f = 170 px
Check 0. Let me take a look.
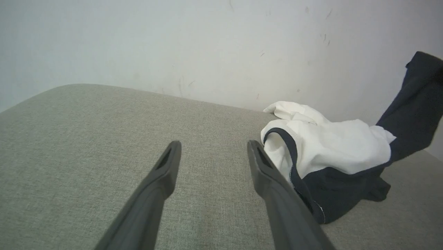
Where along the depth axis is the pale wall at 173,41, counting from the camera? About 0.497 meters.
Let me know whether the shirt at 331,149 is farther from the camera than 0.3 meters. No.
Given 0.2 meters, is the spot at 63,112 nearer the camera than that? No.
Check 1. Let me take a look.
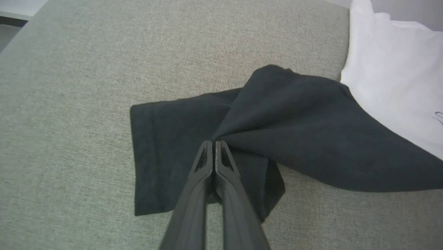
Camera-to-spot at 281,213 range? About 0.148 meters.
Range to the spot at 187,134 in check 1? About 0.148 meters.
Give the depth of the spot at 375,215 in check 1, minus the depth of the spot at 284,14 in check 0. -0.299 meters.
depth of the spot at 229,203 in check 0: About 0.194 meters.
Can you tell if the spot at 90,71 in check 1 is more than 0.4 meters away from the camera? No.
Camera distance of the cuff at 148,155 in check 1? About 0.143 meters.
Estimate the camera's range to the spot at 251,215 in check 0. About 0.188 meters.
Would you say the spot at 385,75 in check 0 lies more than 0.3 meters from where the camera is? Yes.
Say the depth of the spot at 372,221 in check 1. About 0.154 meters.
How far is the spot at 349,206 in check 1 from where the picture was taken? About 0.155 meters.
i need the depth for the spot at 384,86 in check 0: About 0.545 meters.
